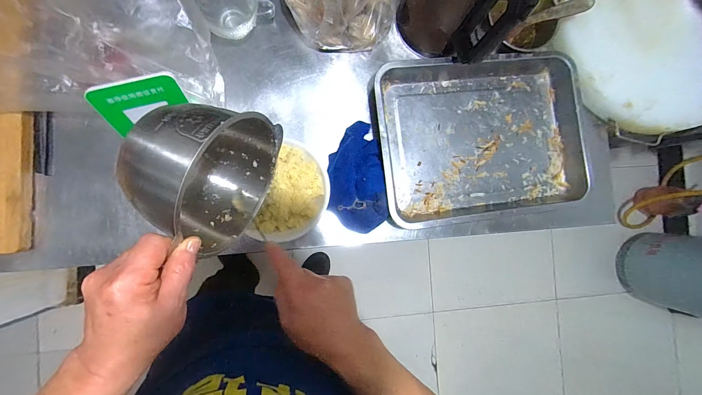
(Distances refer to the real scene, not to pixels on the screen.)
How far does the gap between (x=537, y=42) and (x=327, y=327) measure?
64.9 centimetres

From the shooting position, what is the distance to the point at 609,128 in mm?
630

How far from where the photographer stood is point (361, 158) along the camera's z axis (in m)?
0.542

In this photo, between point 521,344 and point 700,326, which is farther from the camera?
point 700,326

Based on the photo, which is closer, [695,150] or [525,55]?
[525,55]

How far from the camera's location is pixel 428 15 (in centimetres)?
53.7

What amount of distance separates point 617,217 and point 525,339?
0.850 metres

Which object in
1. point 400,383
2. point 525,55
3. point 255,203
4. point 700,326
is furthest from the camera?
point 700,326

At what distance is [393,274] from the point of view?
1.518 m

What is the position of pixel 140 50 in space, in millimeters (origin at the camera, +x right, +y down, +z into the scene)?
(-320, -223, 473)

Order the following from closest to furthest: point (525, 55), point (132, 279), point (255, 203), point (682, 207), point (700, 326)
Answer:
point (132, 279) → point (255, 203) → point (525, 55) → point (682, 207) → point (700, 326)

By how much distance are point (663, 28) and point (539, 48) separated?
25.9 cm

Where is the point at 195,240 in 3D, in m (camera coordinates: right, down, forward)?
(-0.156, 0.043, 0.313)

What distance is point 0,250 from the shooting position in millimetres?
484

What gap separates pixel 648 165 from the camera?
162.4 centimetres

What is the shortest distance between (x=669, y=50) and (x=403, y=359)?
143.2cm

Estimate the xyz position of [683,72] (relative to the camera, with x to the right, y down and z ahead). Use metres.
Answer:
(0.666, -0.250, 0.625)

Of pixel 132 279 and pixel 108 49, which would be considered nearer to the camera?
pixel 132 279

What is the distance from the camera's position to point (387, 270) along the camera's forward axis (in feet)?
5.018

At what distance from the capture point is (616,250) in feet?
5.558

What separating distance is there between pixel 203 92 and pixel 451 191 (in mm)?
460

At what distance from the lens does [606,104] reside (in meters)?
0.621

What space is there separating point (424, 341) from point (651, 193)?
1.390 metres
